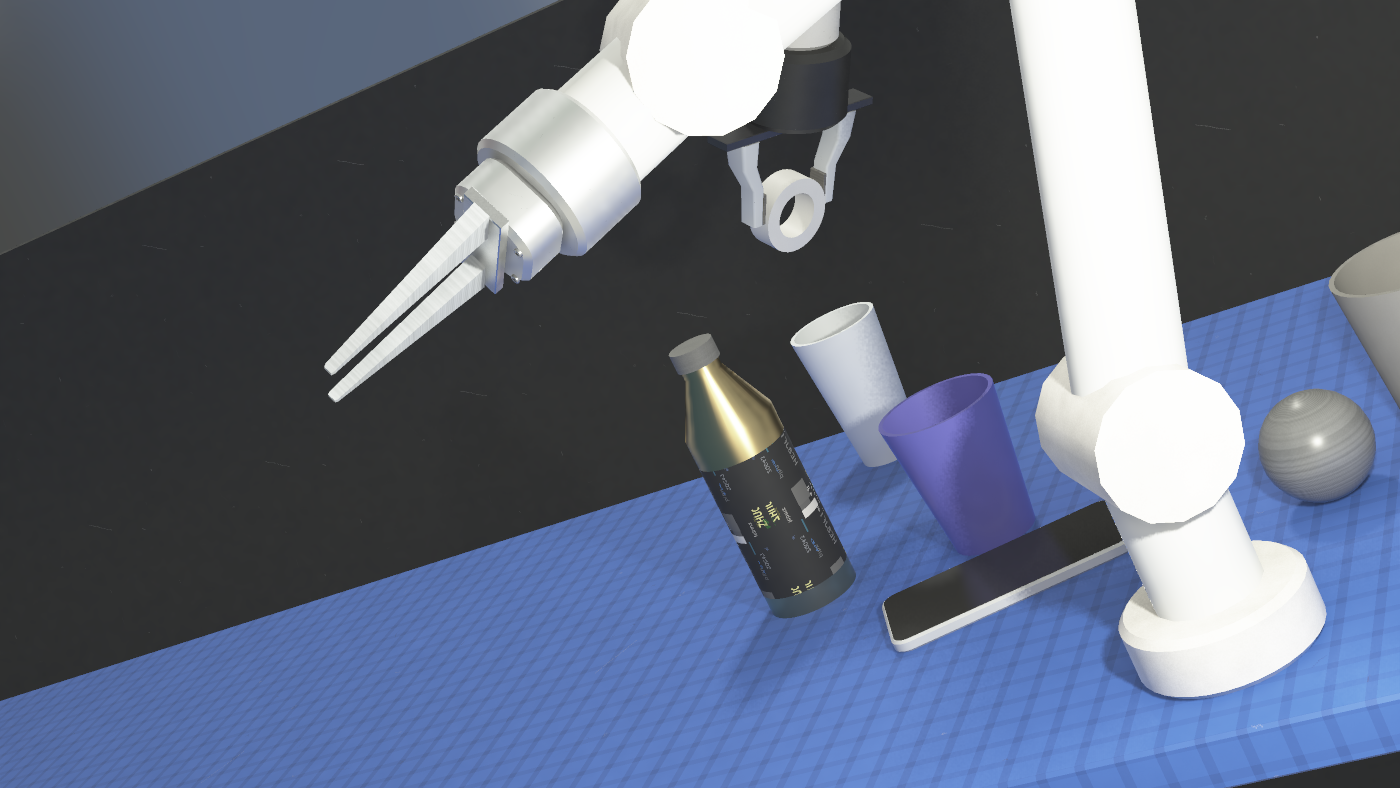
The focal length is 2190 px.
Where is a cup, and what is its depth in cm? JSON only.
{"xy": [962, 461], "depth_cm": 133.8}
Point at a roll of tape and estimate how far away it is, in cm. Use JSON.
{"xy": [801, 214], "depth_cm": 149.6}
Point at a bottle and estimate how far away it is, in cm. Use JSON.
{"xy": [760, 485], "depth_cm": 138.3}
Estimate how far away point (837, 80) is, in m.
1.411
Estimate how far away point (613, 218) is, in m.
1.032
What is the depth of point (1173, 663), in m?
1.075
